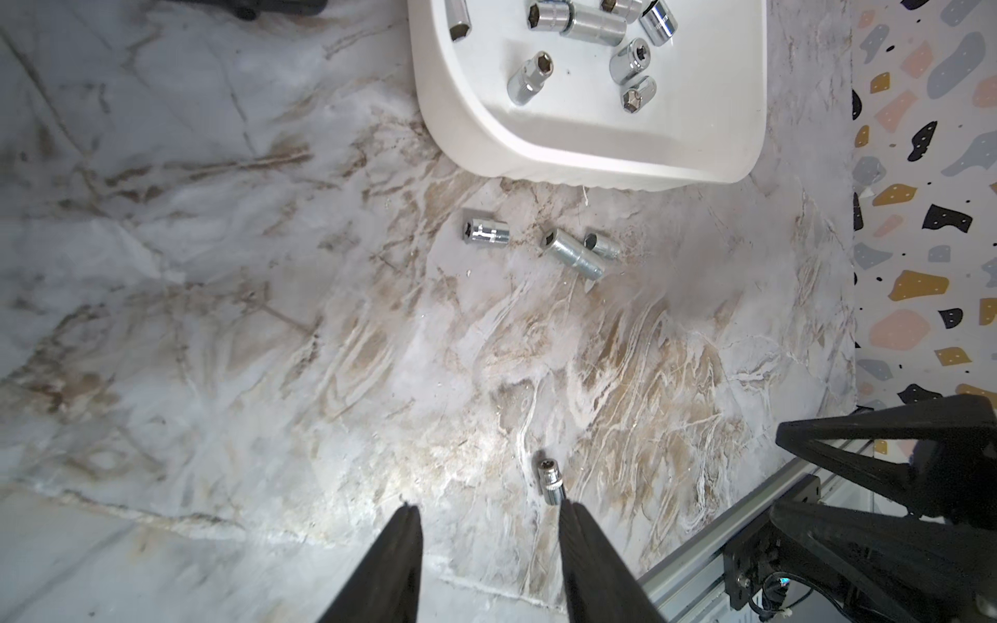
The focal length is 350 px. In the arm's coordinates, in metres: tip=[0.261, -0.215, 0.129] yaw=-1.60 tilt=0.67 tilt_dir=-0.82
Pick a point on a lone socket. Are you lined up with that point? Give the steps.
Lone socket: at (551, 480)
Going straight down, the gripper lands at: (391, 418)
Offset right in the image ≈ 0.101 m
Offset up in the image ≈ -0.049 m
Image right, in the arm's axes = (cos(yaw), sin(yaw)) = (cos(-1.60), sin(-1.60)) = (-0.029, -1.000)
Image up, in the arm's axes = (-sin(yaw), cos(yaw)) = (1.000, -0.029)
Move = offset right × image right + offset up × image up = 0.101 × (-0.029, -1.000) + (-0.049) × (1.000, -0.029) = (-0.052, -0.100) m
New position = tip + move = (0.261, -0.215) + (-0.052, -0.100) = (0.209, -0.315) m
Distance to move = √((-0.052)² + (-0.100)²) = 0.113 m
Lined up (within 0.02 m)? 0.113 ≥ 0.02, so no
